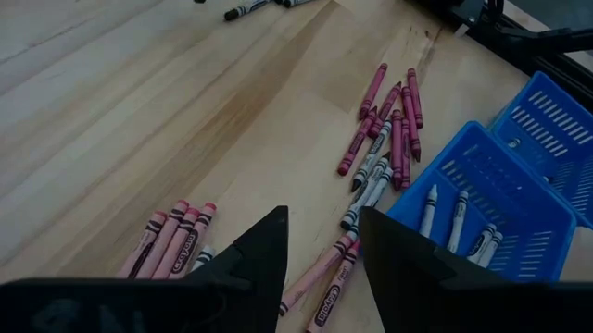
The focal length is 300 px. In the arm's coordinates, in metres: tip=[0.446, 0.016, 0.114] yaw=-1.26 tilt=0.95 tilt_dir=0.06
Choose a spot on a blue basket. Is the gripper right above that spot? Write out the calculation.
Blue basket: pixel (474, 166)
Spot straight below the gripper: (260, 281)
Gap right in the picture ≈ 0.181 m
Gap up in the picture ≈ 0.103 m
Picture right, in the arm's axes = (cos(yaw), sin(yaw)) = (cos(-1.26), sin(-1.26)) = (0.306, -0.952)
Picture up, in the arm's axes = (-sin(yaw), cos(yaw)) = (0.952, 0.306)
Move = gap right * picture right + gap up * picture up = 0.181 * (0.306, -0.952) + 0.103 * (0.952, 0.306) = (0.153, -0.141) m
Target = tip + move = (0.446, 0.016) + (0.153, -0.141) = (0.599, -0.125) m
Distance to move = sqrt(0.153^2 + (-0.141)^2) = 0.208 m
Lined up (within 0.02 m)? 0.208 >= 0.02, so no
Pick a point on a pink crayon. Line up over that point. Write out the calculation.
Pink crayon: pixel (375, 83)
Spot straight below the gripper: (260, 281)
Gap right in the picture ≈ 0.107 m
Gap up in the picture ≈ 0.204 m
Picture right, in the arm's axes = (cos(yaw), sin(yaw)) = (cos(-1.26), sin(-1.26)) = (0.306, -0.952)
Picture up, in the arm's axes = (-sin(yaw), cos(yaw)) = (0.952, 0.306)
Move = gap right * picture right + gap up * picture up = 0.107 * (0.306, -0.952) + 0.204 * (0.952, 0.306) = (0.227, -0.039) m
Target = tip + move = (0.446, 0.016) + (0.227, -0.039) = (0.673, -0.023) m
Distance to move = sqrt(0.227^2 + (-0.039)^2) = 0.230 m
Already lined up (within 0.02 m)? 0.230 >= 0.02, so no
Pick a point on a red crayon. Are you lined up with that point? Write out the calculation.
Red crayon: pixel (363, 129)
Spot straight below the gripper: (260, 281)
Gap right in the picture ≈ 0.086 m
Gap up in the picture ≈ 0.139 m
Picture right, in the arm's axes = (cos(yaw), sin(yaw)) = (cos(-1.26), sin(-1.26)) = (0.306, -0.952)
Picture up, in the arm's axes = (-sin(yaw), cos(yaw)) = (0.952, 0.306)
Move = gap right * picture right + gap up * picture up = 0.086 * (0.306, -0.952) + 0.139 * (0.952, 0.306) = (0.159, -0.039) m
Target = tip + move = (0.446, 0.016) + (0.159, -0.039) = (0.605, -0.023) m
Distance to move = sqrt(0.159^2 + (-0.039)^2) = 0.164 m
Lined up (within 0.02 m)? 0.164 >= 0.02, so no
